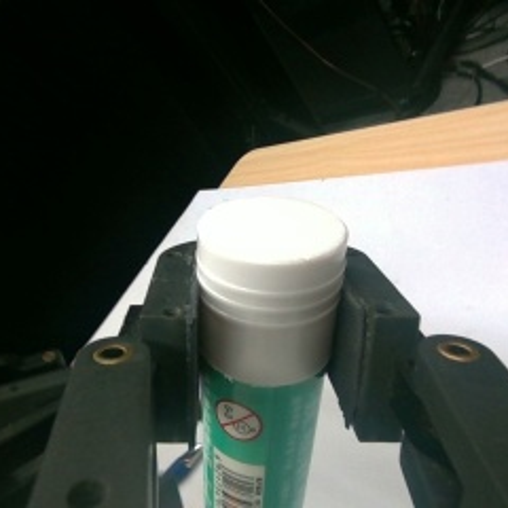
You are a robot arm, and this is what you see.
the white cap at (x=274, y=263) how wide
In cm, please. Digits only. 2.4
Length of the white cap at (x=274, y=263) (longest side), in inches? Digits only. 1.4
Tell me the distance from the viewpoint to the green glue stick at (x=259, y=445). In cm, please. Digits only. 9.1
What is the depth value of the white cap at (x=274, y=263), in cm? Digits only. 7.5
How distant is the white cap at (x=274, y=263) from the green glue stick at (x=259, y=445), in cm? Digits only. 4.0
